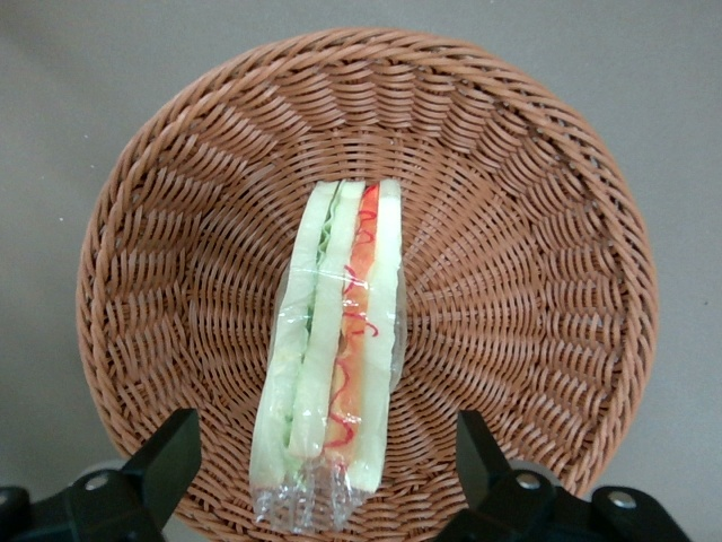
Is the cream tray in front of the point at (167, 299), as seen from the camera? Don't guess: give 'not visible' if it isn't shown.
not visible
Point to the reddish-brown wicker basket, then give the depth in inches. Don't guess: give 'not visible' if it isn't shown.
(542, 259), 10.1 inches
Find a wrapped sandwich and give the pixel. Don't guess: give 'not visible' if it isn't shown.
(335, 350)
